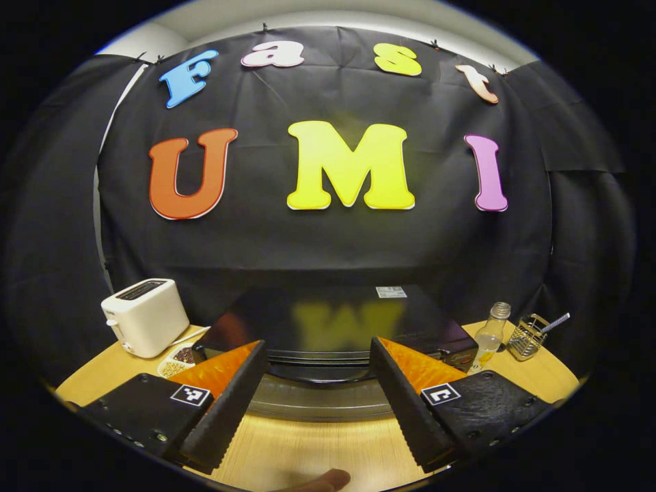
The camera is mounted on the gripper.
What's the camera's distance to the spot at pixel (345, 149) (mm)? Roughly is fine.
502 mm
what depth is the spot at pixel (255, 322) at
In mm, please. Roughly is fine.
242 mm
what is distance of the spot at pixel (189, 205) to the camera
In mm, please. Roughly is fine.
488 mm
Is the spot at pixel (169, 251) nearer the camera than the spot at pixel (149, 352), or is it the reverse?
The spot at pixel (149, 352)
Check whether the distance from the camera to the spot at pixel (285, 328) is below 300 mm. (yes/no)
Yes
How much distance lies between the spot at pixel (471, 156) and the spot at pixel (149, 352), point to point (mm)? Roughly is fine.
992 mm
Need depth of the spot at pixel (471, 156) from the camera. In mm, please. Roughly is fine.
491 mm
